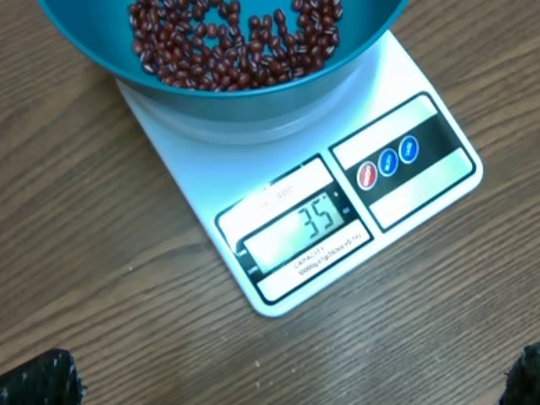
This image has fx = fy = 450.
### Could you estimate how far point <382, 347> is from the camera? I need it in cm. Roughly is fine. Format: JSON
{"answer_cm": 24}

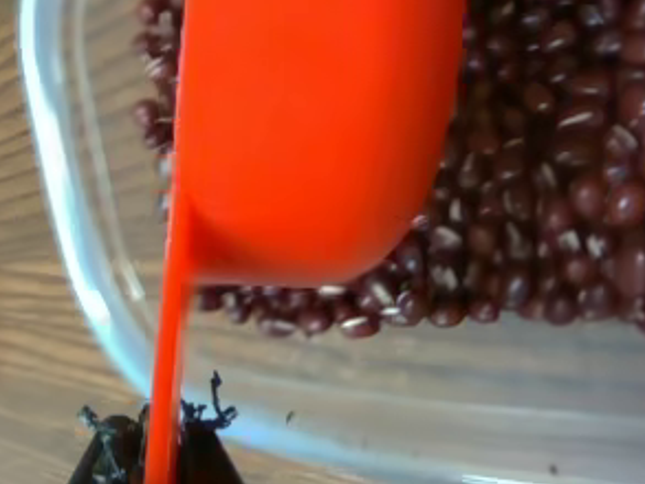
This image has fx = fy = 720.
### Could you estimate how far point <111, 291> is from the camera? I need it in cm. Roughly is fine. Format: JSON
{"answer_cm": 15}

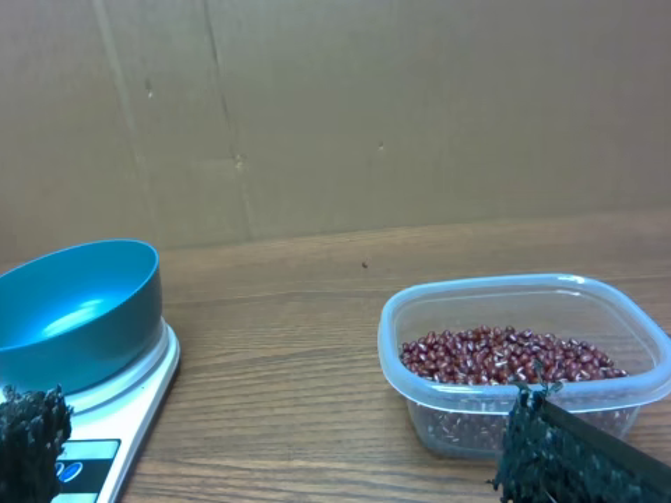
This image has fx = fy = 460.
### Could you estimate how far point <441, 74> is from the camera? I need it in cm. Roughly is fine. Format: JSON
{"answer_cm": 55}

